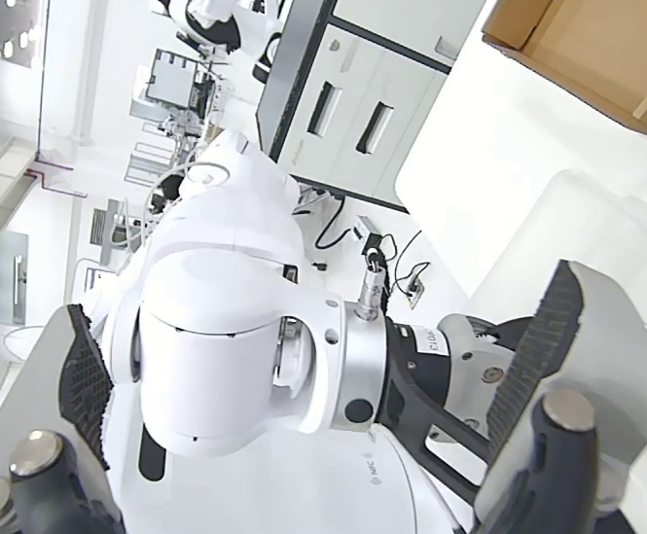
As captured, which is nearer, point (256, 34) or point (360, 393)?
point (360, 393)

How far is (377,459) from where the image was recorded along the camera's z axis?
1.598 ft

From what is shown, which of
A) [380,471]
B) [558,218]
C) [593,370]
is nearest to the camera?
[593,370]

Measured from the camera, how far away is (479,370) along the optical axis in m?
0.251

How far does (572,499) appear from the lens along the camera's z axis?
62 millimetres

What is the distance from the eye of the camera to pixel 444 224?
0.737m

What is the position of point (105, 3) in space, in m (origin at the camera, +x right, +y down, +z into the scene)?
(-2.029, -2.402, 4.260)

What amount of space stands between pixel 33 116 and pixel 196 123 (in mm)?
2192

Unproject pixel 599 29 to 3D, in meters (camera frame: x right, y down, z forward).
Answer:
(0.312, -0.272, 0.523)

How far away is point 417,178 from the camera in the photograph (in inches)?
33.41

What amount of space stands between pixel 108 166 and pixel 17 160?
0.947m

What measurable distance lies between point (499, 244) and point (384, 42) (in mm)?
602

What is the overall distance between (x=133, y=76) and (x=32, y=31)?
1.005 meters

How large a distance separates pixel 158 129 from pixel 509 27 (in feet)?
13.473

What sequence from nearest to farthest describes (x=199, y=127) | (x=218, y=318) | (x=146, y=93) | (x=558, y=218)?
(x=218, y=318) → (x=558, y=218) → (x=199, y=127) → (x=146, y=93)

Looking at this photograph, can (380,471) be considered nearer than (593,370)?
No

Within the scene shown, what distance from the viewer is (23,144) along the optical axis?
4975 mm

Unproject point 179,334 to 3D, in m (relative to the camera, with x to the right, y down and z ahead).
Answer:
(-0.071, 0.033, 0.220)

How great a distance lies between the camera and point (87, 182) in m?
5.056

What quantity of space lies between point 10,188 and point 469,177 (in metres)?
5.387

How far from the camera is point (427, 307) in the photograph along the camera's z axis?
2.081 m

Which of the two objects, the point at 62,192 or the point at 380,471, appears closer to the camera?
the point at 380,471

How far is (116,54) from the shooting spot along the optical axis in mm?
4458
